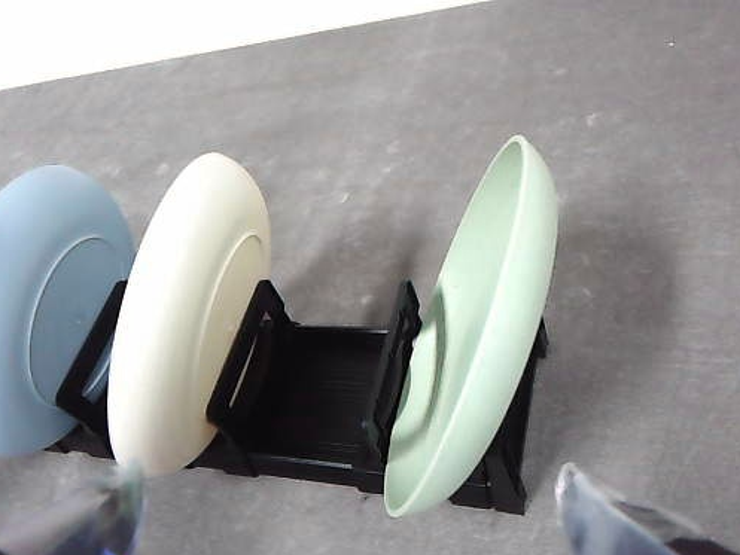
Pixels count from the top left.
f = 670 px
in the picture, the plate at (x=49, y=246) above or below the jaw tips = above
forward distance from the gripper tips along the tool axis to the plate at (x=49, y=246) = 29 centimetres
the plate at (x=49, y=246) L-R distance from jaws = left 18 centimetres
